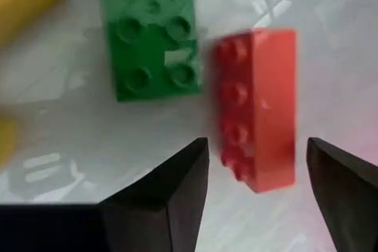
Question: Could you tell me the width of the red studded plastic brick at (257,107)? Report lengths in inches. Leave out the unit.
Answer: 1.5

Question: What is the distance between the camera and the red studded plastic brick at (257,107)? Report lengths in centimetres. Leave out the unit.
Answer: 10.5

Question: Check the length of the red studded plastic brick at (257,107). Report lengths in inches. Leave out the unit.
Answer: 2.7

